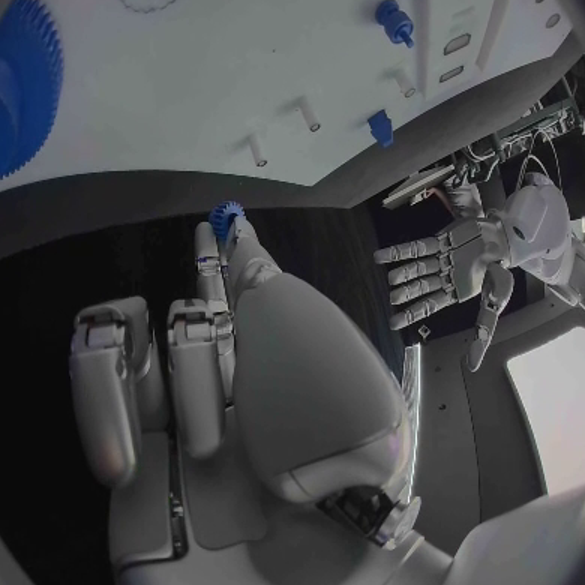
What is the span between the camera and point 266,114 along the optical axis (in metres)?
0.108

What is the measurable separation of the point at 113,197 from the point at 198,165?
0.063 m

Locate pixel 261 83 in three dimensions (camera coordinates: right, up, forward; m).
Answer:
(-0.015, 0.088, 0.083)

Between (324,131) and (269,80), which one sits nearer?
(269,80)

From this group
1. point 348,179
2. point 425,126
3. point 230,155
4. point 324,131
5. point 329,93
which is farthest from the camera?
point 348,179

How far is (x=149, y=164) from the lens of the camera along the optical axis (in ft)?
0.305

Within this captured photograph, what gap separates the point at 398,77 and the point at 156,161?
17.2 cm

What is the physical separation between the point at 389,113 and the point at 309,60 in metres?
0.122

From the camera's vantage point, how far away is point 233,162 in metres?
0.142

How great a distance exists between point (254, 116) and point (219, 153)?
0.035m

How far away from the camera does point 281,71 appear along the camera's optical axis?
0.265 ft

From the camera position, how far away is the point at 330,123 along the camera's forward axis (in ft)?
0.480

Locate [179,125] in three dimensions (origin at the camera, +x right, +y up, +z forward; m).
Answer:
(-0.059, 0.071, 0.082)

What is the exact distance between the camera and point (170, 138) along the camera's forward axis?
0.086 meters

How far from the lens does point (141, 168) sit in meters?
0.092

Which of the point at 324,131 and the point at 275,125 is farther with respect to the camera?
the point at 324,131

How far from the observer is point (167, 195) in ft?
0.434
